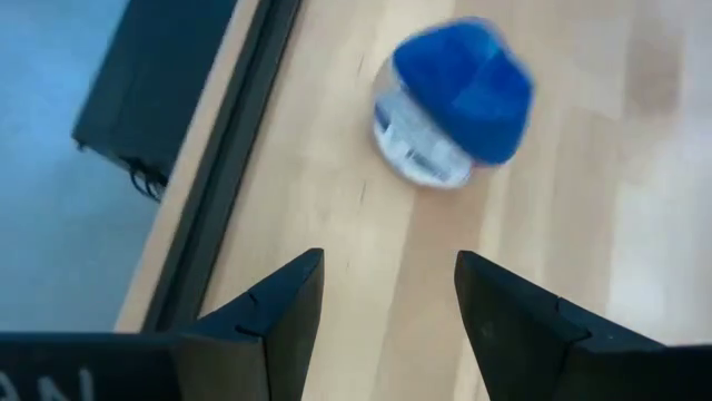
Is the bottle located at (x=451, y=106) leftwards compared to the claw?
no
How far ahead of your fingertips is the bottle located at (x=451, y=106), counting only the way the gripper faces in m?
About 0.061 m, forward only.
Does the robot need to move its hand up or down, as its camera sees things, to point at the bottle located at (x=451, y=106)?
Head up to aim at the bottle located at (x=451, y=106).
